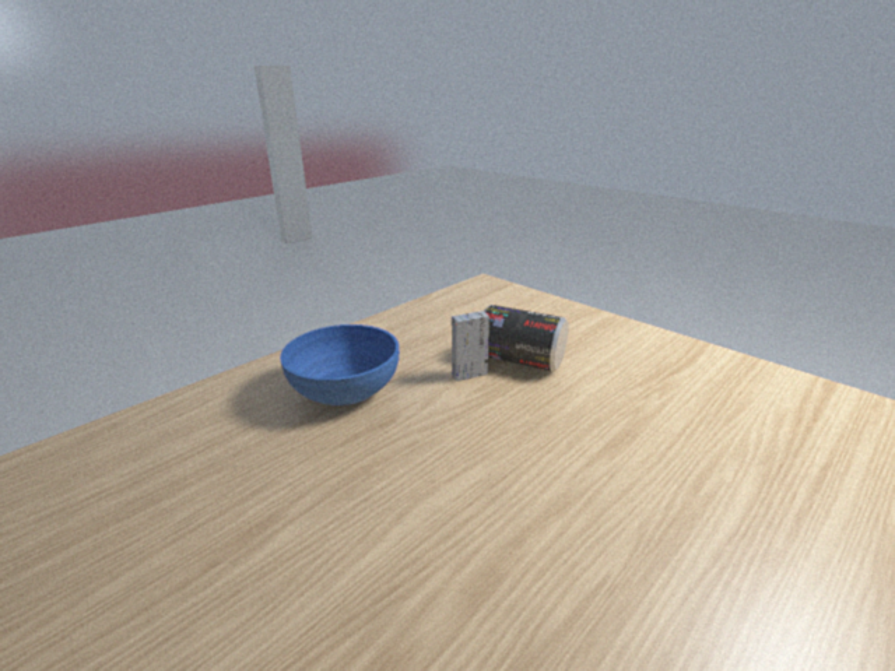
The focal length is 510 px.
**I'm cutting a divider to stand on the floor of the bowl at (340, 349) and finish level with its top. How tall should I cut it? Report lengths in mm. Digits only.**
53

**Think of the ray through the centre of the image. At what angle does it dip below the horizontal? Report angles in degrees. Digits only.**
27

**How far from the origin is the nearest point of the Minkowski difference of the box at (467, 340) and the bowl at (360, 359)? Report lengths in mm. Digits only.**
68

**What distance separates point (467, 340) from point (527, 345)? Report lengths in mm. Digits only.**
80

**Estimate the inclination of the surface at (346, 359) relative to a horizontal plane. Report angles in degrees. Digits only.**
44

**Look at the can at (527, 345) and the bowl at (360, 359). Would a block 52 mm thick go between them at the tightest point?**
yes

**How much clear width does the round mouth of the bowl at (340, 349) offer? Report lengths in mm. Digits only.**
135

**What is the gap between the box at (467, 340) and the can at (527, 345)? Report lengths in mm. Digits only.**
8

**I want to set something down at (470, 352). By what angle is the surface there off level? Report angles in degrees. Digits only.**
90

